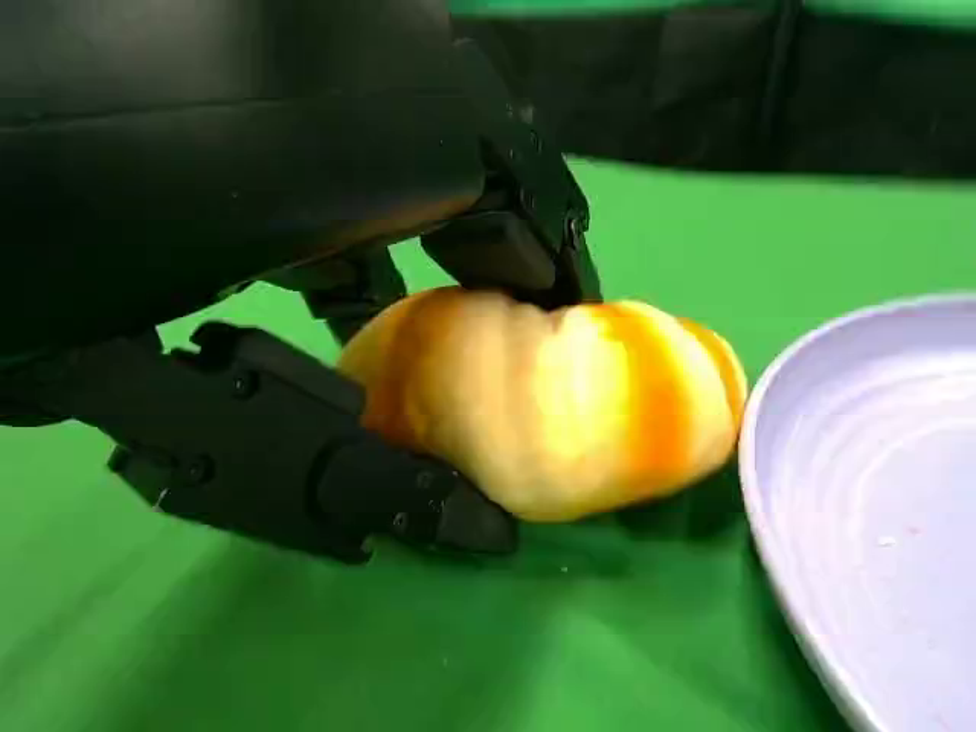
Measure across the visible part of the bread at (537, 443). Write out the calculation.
Actual size: about 4.4 cm
Endpoints: (531, 521), (548, 311)
Size in pixels = sqrt((548 - 531)^2 + (521 - 311)^2) = 211 px
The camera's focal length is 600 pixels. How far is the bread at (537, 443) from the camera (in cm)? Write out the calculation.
Distance = focal length * actual size / size in pixels = 600 * 4.4 / 211 = 12.5 cm
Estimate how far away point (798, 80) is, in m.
0.652
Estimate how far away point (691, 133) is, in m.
0.709
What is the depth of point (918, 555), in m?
0.128
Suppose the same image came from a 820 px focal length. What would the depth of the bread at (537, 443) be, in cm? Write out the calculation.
Distance = focal length * actual size / size in pixels = 820 * 4.4 / 211 = 17.1 cm
